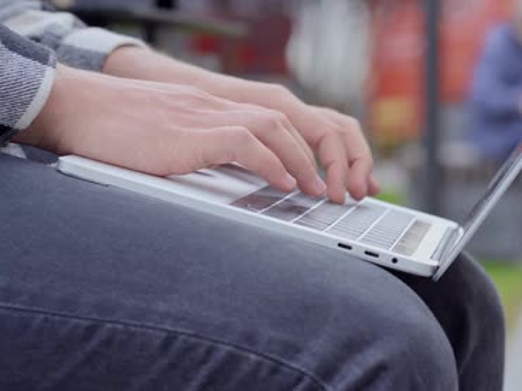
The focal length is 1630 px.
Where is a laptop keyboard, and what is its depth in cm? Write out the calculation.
Pixel: (340, 218)
Endpoints: (234, 201), (423, 235)
Apparent size = sqrt((423 - 234)**2 + (235 - 201)**2) = 192 px
Actual size ~ 11.1 cm
Distance from the camera = focal length * actual size / apparent size = 1630 * 11.1 / 192 = 94.2 cm
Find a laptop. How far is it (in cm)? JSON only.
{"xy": [364, 217], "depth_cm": 97.3}
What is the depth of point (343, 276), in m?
0.82
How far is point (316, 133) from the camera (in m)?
1.01
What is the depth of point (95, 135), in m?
0.90
